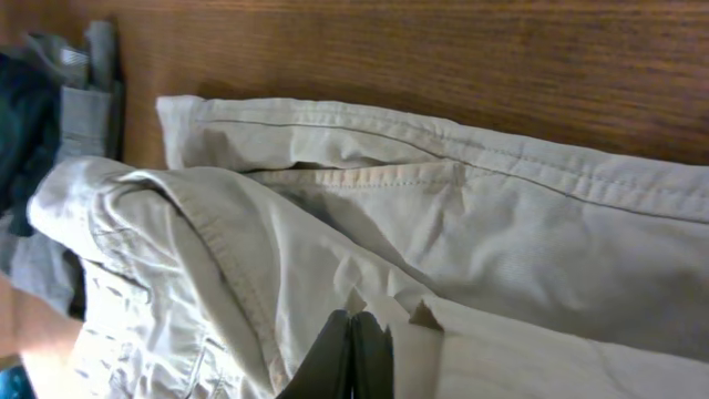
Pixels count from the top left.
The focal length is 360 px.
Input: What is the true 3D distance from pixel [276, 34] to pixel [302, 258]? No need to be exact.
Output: 0.12 metres.
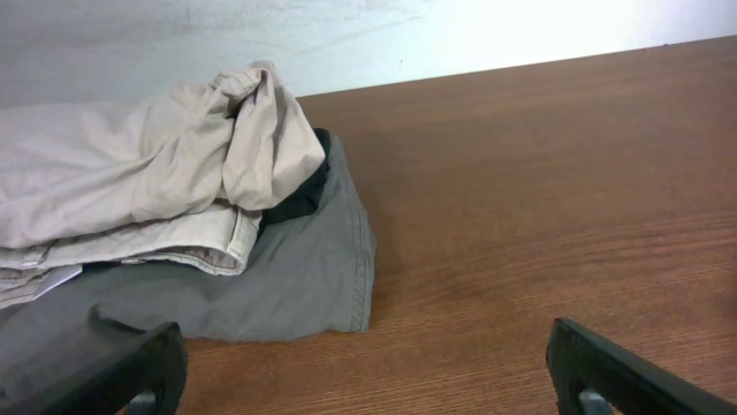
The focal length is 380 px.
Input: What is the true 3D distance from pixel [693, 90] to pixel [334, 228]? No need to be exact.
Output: 0.55 metres.
